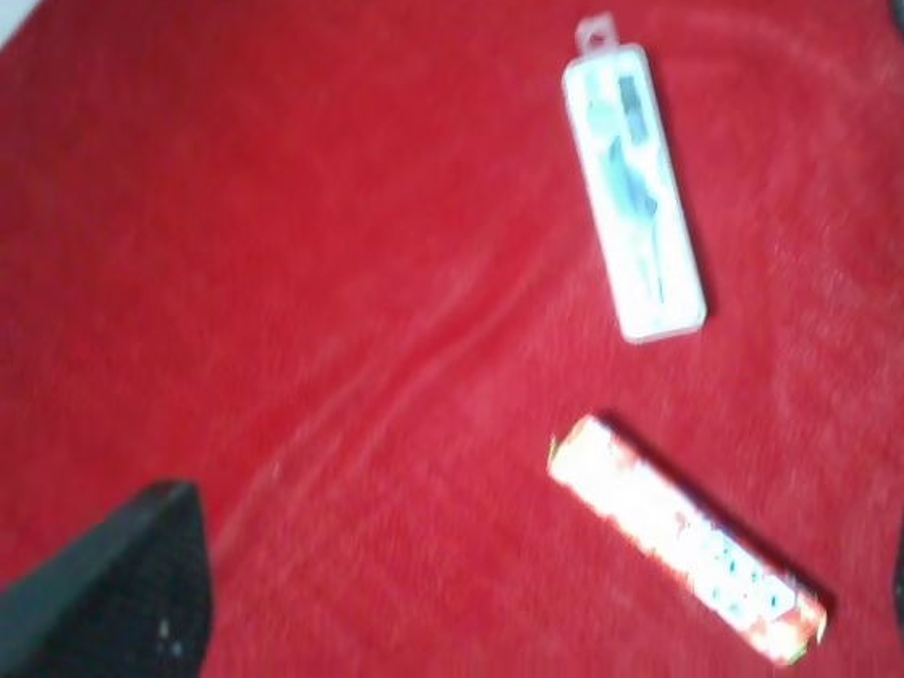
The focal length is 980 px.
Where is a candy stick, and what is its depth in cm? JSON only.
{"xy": [686, 541], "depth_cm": 41.3}
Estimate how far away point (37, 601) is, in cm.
9.1
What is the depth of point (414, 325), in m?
0.455
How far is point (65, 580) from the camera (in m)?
0.094
